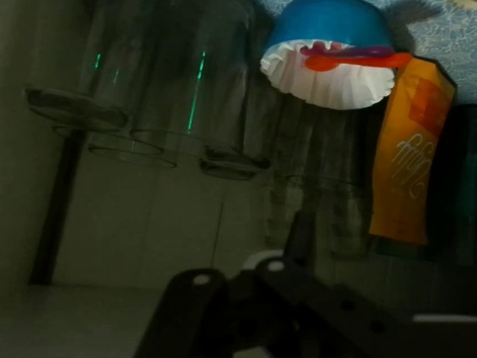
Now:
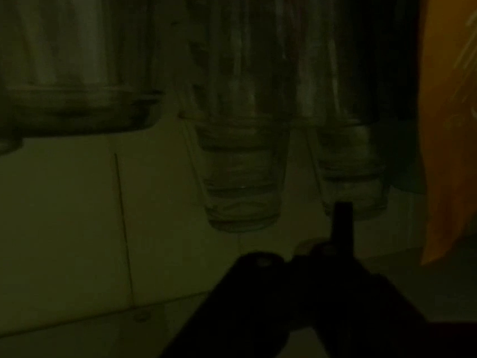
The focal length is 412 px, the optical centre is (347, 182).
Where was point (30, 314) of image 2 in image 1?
[153, 282]
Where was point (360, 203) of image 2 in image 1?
[351, 251]
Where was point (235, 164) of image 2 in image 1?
[286, 212]
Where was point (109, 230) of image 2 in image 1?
[207, 242]
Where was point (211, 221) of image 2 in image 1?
[266, 244]
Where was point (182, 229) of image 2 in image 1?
[245, 252]
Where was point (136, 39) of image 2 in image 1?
[270, 136]
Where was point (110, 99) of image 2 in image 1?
[257, 154]
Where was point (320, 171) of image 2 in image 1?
[330, 230]
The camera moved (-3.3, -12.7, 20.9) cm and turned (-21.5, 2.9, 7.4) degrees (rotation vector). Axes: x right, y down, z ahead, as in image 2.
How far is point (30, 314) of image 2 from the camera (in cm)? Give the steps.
In image 1: (153, 282)
Lens distortion: small
With the camera's turn undone = (153, 282) rotated by (21.5, -2.9, -7.4) degrees = (138, 151)
Shift in y = 151 - 314 = -163 px
Pixels from centre = 151 - 182 = -31 px
Depth = (focal length * move down - pixels from centre * move ahead) / shift = (412 * (-12.7) - (-31) * 20.9) / (-163) = (-5232.4 - (-647.9)) / (-163) = -4584.5 / (-163) = 28.1 cm
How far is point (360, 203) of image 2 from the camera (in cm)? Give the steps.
In image 1: (351, 251)
Lens distortion: small
With the camera's turn undone = (351, 251) rotated by (21.5, -2.9, -7.4) degrees = (329, 95)
Shift in y = 95 - 203 = -108 px
Pixels from centre = 95 - 182 = -87 px
Depth = (focal length * move down - pixels from centre * move ahead) / shift = (412 * (-12.7) - (-87) * 20.9) / (-108) = (-5232.4 - (-1818.3)) / (-108) = -3414.1 / (-108) = 31.6 cm
